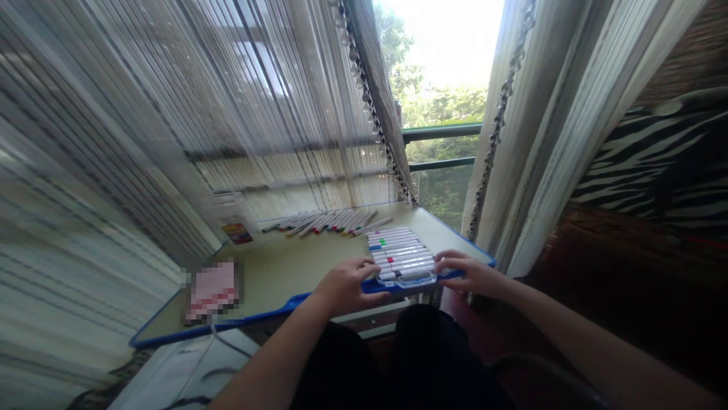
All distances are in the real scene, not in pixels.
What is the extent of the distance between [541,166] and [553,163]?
0.323 feet

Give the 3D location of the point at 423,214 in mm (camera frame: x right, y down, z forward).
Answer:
(177, 39, 607)

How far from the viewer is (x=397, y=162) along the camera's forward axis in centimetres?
54.2

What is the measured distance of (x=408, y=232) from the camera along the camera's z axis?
475 millimetres

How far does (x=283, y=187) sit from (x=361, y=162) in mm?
272

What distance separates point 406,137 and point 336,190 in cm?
34.5

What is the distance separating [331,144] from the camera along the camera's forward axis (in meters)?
0.53

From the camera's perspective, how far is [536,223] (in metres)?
0.69

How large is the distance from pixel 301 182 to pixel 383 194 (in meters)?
0.30

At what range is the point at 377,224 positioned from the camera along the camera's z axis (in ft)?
1.77

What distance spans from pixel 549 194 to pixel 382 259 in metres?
0.68

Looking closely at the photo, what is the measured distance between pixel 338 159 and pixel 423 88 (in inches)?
311.41

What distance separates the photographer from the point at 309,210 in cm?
66.7

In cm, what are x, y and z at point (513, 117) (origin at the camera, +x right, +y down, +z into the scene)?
(40.1, -33.3, 50.8)

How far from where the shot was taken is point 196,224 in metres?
0.46

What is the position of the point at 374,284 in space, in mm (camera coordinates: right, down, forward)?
(5, 197, 336)

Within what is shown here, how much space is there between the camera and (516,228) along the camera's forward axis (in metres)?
0.65

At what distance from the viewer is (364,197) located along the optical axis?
26.82 inches
